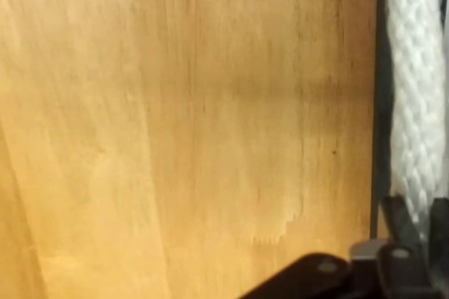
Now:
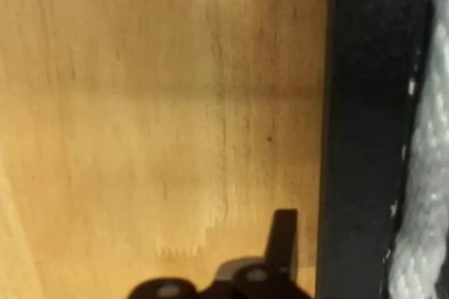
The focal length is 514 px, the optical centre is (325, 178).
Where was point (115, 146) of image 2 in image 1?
[227, 159]
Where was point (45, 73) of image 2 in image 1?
[186, 109]
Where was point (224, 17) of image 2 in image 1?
[304, 68]
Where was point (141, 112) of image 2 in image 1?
[246, 134]
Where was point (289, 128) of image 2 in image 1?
[348, 144]
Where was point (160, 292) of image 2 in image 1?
on the gripper
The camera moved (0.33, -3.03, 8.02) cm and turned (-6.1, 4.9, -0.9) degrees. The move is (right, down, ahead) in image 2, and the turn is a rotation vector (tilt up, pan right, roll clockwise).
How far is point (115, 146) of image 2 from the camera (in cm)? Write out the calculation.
Match in image 1: (227, 159)
Lens distortion: small
Corrected for the turn = (227, 159) rotated by (6.1, -4.9, 0.9) degrees = (180, 101)
Parallax in x = 180 - 115 = 65 px
Pixels from centre = 180 - 325 = -145 px
Depth = (focal length * move right - pixels from centre * move ahead) / parallax = (514 * 0.33 - (-145) * 8.02) / 65 = (169.62 - (-1162.9)) / 65 = 1332.52 / 65 = 20.5 cm
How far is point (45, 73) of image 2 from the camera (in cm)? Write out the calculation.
Match in image 1: (186, 109)
Lens distortion: small
Corrected for the turn = (186, 109) rotated by (6.1, -4.9, 0.9) degrees = (136, 47)
Parallax in x = 136 - 45 = 91 px
Pixels from centre = 136 - 325 = -189 px
Depth = (focal length * move right - pixels from centre * move ahead) / parallax = (514 * 0.33 - (-189) * 8.02) / 91 = (169.62 - (-1515.78)) / 91 = 1685.4 / 91 = 18.5 cm
